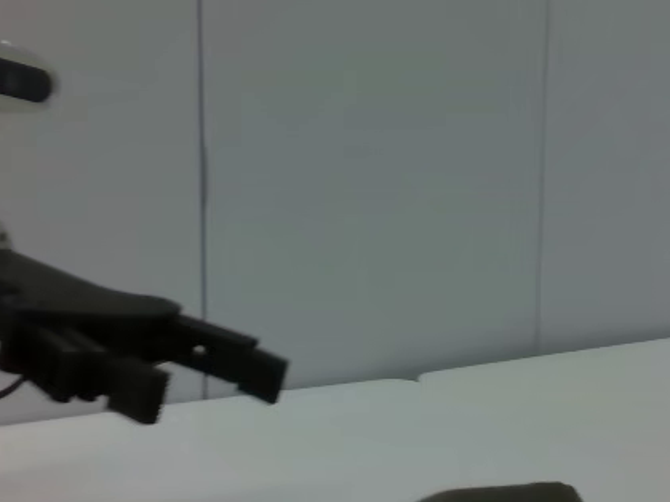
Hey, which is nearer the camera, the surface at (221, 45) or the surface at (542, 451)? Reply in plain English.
The surface at (542, 451) sits closer.
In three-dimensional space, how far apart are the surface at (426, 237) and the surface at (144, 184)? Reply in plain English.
That's roughly 30.2 cm.
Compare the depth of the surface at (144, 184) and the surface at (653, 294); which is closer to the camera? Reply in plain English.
The surface at (144, 184) is closer to the camera.
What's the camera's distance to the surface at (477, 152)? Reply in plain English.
Depth: 101.3 cm.
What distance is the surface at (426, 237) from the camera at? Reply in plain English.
Approximately 99.3 cm.
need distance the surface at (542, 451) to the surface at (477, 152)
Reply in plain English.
Best guess: 38.4 cm.
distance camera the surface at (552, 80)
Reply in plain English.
105.1 cm.
